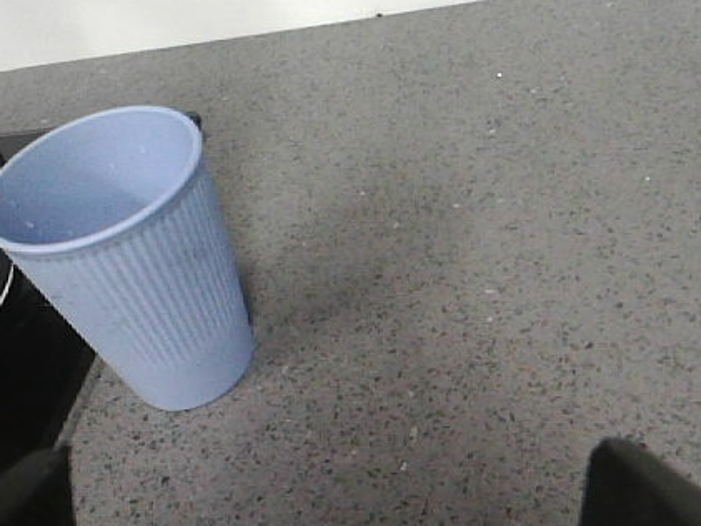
Query: how about the spot at <155, 312>, is it farther than 440mm from the camera
Result: No.
Query: Is the spot at <47, 353> nearer than 900mm to the camera or not?
Result: Yes.
Query: What's the depth to the spot at <328, 463>, in millimeters? Leave out the unit.
Result: 307
